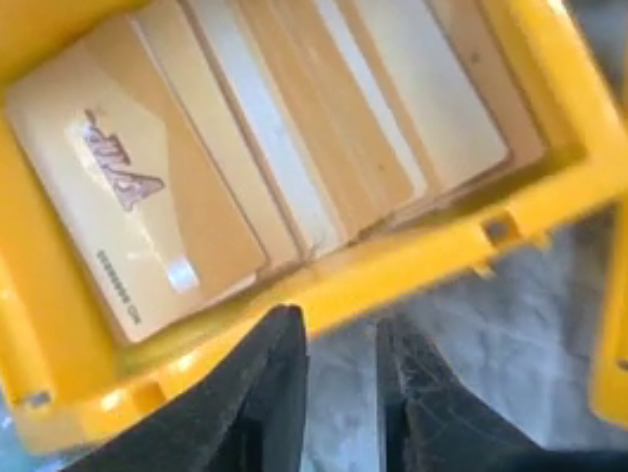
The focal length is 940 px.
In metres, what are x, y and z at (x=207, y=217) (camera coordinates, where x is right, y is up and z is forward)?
(-0.030, 0.006, 0.273)

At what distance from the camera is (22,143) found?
288 millimetres

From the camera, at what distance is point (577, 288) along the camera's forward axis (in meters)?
0.278

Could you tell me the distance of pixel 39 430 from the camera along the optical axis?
24.6 centimetres

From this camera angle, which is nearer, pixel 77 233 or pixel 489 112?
pixel 489 112

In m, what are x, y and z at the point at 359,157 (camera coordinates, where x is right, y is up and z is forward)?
(0.013, 0.022, 0.265)

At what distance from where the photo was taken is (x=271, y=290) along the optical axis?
27.0cm

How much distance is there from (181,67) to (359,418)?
118mm

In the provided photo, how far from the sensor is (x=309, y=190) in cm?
26.8

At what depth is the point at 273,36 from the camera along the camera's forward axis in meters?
0.269

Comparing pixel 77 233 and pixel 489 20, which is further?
pixel 77 233

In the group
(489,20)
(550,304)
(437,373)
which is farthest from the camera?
(550,304)

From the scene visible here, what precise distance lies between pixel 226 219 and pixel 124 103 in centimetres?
4.6

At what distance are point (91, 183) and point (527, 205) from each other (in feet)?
0.454

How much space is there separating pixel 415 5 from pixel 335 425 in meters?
0.128

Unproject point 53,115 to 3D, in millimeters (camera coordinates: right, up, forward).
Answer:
(-78, 36, 284)

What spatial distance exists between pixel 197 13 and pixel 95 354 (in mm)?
103

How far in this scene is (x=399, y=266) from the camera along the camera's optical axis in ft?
0.680

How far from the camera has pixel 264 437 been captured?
0.102 meters

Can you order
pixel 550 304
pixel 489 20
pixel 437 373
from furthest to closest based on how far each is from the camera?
pixel 550 304
pixel 489 20
pixel 437 373

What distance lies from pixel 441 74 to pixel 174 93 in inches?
3.05

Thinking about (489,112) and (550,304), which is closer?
(489,112)

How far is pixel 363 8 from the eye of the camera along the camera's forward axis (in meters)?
0.263
